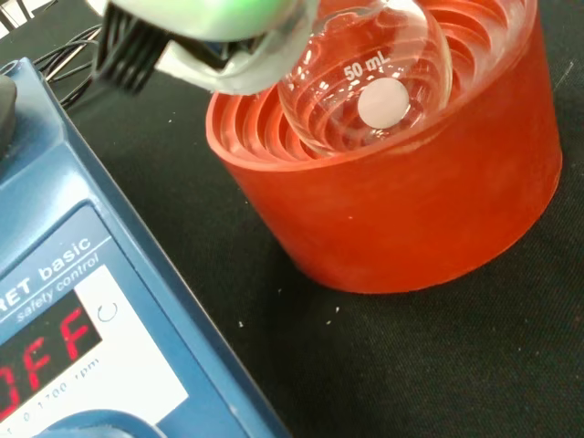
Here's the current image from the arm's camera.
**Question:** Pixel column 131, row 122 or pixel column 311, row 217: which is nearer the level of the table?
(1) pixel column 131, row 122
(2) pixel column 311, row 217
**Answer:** 1

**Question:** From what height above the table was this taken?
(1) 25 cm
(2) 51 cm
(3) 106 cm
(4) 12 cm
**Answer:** 4

